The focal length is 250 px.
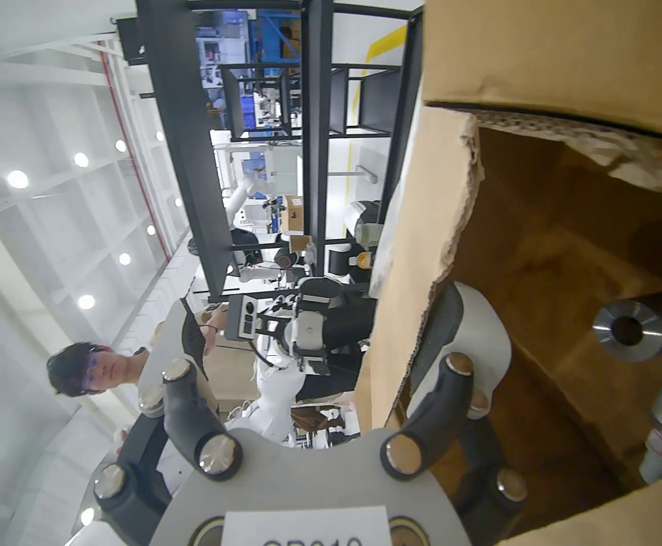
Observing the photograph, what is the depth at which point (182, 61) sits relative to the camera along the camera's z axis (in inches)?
22.05

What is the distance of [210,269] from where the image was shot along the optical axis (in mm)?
693

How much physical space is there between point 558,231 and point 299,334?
313 millimetres

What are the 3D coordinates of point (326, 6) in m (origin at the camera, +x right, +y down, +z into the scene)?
(0.005, -0.518, 0.449)

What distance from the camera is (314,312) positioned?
1.187 ft

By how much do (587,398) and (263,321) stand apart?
1.227ft

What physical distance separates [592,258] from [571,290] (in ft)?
0.102

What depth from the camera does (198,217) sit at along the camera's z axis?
0.619m

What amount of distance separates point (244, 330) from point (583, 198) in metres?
0.391

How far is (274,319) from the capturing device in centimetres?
39.7

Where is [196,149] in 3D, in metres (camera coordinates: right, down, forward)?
(-0.330, -0.318, 0.636)

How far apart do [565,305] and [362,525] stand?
264 mm

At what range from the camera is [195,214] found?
2.004ft

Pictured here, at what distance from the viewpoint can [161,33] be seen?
45.2cm

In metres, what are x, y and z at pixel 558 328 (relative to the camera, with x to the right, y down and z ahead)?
(0.213, 0.051, 0.216)

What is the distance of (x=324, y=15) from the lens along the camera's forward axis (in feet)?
1.499

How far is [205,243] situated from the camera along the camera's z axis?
654 millimetres
